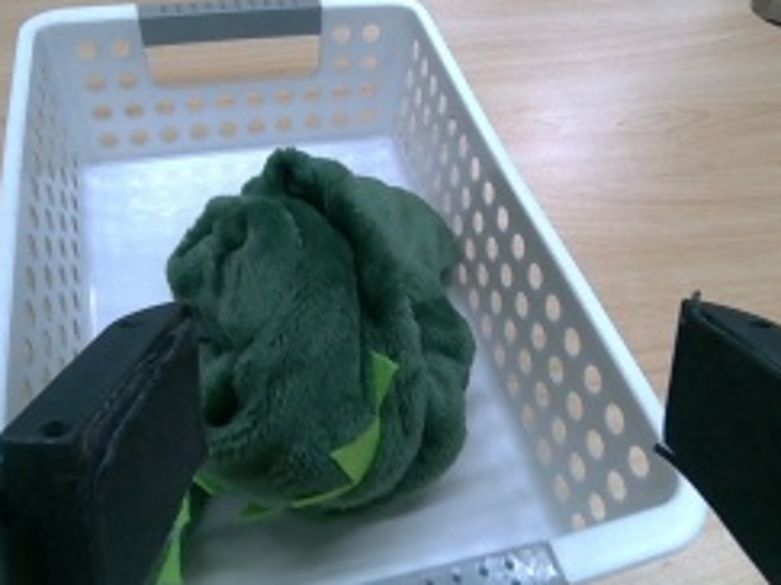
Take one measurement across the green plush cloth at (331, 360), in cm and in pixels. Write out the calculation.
True span ≈ 11.5 cm
Opposite edges: (291, 153), (360, 506)
Span in pixels = √((360 − 291)² + (506 − 153)²) = 360 px
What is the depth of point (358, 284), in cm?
20.6
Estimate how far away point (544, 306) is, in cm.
23.2
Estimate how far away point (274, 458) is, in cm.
17.3
